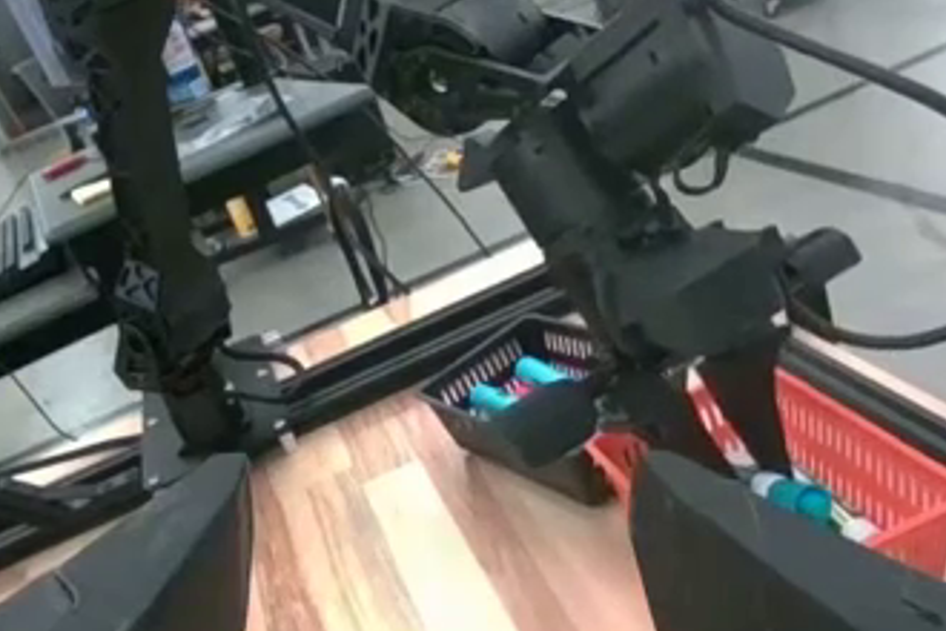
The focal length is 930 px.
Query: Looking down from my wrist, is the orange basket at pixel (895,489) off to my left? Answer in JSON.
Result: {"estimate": false}
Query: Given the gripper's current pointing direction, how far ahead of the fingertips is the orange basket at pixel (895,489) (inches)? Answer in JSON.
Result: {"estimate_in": 10.9}
